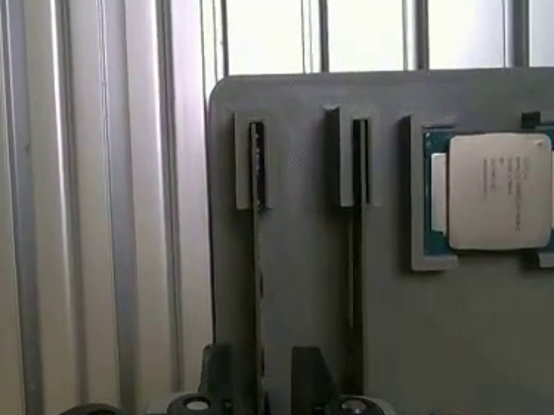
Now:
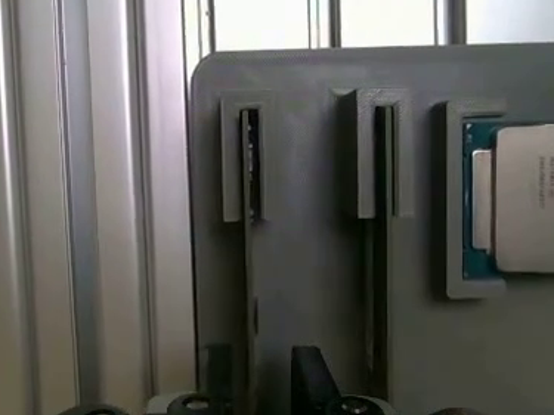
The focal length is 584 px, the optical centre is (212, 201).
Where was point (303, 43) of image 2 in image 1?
[298, 68]
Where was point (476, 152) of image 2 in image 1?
[434, 155]
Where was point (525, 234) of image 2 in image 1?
[472, 219]
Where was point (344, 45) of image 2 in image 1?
[331, 69]
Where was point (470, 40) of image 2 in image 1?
[432, 66]
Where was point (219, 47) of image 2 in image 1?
[231, 72]
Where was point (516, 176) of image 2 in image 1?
[464, 174]
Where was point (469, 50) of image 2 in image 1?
[428, 75]
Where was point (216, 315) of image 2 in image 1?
[229, 285]
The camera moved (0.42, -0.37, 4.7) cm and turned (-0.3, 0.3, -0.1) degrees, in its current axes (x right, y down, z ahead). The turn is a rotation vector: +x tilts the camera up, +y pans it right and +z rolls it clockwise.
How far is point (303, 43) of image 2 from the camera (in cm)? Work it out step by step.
Same point in image 1: (298, 68)
Lens distortion: small
With the camera's turn undone = (298, 68) rotated by (0.3, -0.3, 0.1) degrees = (295, 65)
Parallax in y = 65 - 43 = 22 px
Pixels from centre = 65 - 201 = -136 px
Depth = (focal length · move down - pixels from centre · move ahead) / parallax = (584 · (-0.37) - (-136) · 4.7) / 22 = (-216.08 - (-639.2)) / 22 = 423.12 / 22 = 19.2 cm
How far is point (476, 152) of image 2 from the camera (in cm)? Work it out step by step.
Same point in image 1: (434, 155)
Lens distortion: small
With the camera's turn undone = (434, 155) rotated by (0.3, -0.3, 0.1) degrees = (431, 152)
Parallax in x = 431 - 476 = -45 px
Pixels from centre = 431 - 212 = 219 px
Depth = (focal length · move right - pixels from centre · move ahead) / parallax = (584 · 0.42 - 219 · 4.7) / (-45) = (245.28 - 1029.3) / (-45) = -784.02 / (-45) = 17.4 cm
